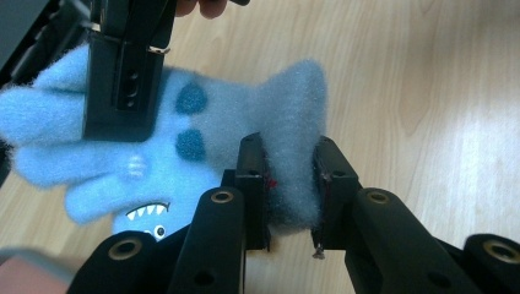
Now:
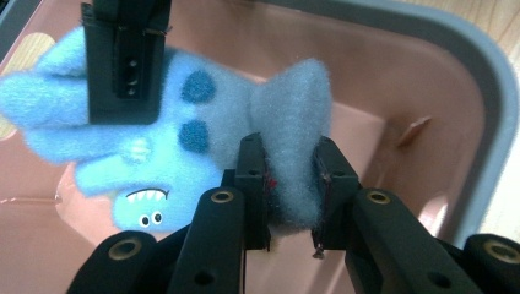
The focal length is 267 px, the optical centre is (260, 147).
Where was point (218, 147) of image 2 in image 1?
moved
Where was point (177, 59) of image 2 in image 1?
moved
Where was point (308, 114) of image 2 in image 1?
moved
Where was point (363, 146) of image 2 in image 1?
out of view
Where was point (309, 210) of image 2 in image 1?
moved
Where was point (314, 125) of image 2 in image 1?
moved
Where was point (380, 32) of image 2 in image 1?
out of view
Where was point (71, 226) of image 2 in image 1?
out of view
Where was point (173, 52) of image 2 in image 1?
moved
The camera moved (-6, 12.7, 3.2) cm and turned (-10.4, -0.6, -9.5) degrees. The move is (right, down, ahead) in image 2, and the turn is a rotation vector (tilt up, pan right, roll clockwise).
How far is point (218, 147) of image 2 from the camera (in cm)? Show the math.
Same point in image 1: it moved, so can't triangulate
Depth by eye ≈ 10.1 cm
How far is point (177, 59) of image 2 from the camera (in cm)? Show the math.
Same point in image 1: it moved, so can't triangulate
Depth by eye ≈ 11.4 cm
